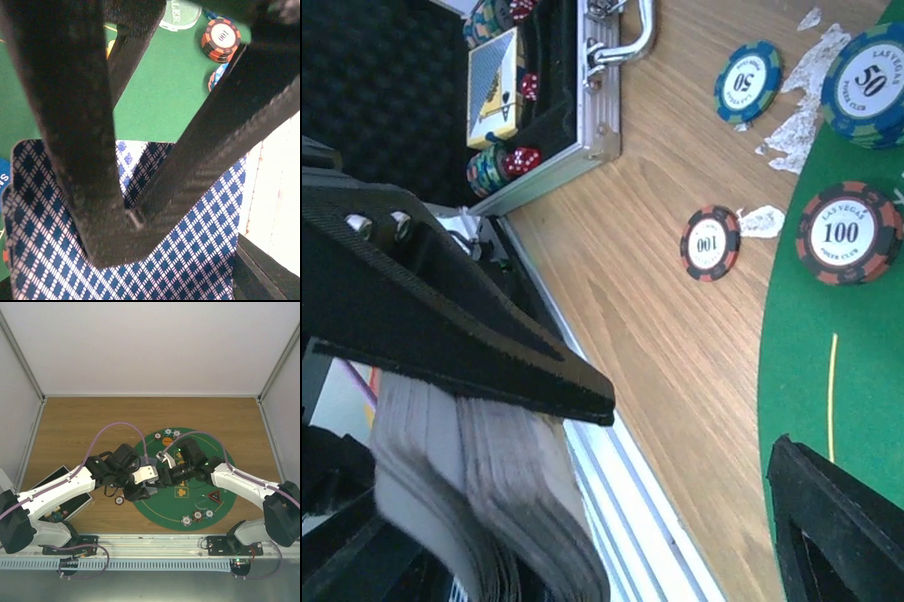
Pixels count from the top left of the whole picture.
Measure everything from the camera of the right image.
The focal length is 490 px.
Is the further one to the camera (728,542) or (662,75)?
(662,75)

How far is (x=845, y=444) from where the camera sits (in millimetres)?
195

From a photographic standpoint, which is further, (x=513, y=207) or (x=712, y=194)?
(x=513, y=207)

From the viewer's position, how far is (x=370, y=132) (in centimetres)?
43.2

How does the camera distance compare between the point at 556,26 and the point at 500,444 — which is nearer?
the point at 500,444

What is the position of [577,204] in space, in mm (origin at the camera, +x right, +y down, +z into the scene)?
(-19, -73, 372)

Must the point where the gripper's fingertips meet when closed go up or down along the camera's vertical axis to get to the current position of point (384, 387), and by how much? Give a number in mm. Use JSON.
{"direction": "up", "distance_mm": 18}

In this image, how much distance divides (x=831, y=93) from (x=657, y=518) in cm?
23.7

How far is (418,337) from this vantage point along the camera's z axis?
8.7cm

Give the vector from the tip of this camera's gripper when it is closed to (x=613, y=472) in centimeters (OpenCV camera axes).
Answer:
(0.4, 7.9, 22.6)

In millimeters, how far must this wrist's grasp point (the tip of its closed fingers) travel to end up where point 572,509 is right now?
21

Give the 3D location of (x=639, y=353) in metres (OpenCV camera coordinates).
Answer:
(0.023, 0.032, 0.304)

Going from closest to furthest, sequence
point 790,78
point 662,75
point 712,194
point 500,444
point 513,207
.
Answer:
point 500,444
point 790,78
point 712,194
point 662,75
point 513,207

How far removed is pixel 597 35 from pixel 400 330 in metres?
0.298

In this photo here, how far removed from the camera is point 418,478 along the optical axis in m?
0.071

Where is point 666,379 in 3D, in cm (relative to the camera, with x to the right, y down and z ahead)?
(3.7, 4.5, 28.4)

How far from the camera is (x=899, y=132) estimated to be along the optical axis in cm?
17.5

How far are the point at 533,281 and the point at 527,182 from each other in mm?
87

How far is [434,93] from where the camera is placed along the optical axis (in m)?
0.475

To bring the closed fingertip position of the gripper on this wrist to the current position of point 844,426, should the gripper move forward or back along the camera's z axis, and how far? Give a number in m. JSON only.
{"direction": "forward", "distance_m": 0.100}

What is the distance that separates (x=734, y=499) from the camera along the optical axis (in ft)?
0.790

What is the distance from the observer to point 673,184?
0.286 metres

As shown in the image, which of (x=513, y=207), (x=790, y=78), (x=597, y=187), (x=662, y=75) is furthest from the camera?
(x=513, y=207)

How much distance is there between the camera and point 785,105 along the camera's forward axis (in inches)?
8.93

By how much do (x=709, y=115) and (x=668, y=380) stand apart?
15.0 centimetres

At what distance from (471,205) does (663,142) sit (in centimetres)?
23.5

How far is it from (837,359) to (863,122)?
0.093m
